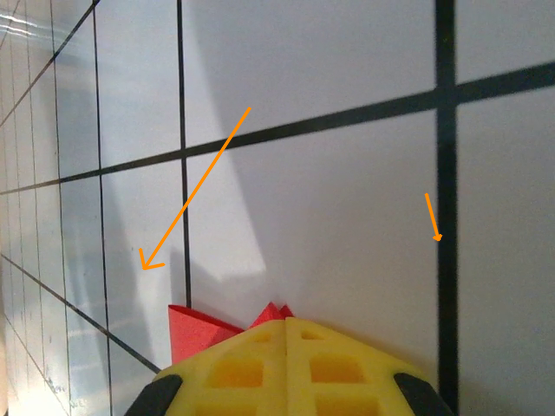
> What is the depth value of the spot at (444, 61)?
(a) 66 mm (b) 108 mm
a
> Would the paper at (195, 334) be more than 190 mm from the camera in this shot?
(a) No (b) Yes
a
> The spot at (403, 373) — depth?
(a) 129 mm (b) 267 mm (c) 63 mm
c
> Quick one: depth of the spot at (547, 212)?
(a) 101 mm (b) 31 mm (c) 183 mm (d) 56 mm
d
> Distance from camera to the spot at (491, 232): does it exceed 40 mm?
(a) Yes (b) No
a
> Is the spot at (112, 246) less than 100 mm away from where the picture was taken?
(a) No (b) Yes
a
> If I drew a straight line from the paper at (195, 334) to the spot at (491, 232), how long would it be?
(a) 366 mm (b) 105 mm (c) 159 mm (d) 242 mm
b
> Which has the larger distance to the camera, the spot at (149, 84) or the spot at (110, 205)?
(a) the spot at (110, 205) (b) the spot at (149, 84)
a
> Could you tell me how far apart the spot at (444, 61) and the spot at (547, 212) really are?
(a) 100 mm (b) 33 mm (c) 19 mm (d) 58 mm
b
